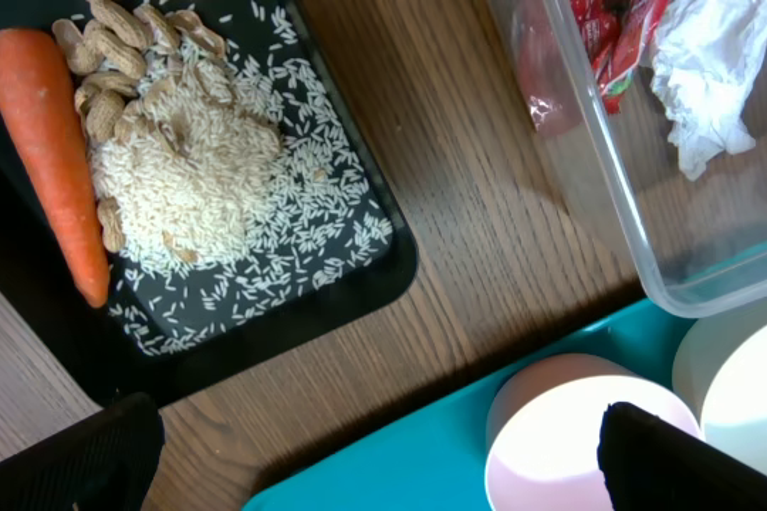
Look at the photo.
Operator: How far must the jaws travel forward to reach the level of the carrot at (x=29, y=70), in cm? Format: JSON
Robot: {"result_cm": 14.1}
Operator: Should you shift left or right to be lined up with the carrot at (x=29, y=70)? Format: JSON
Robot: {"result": "left"}
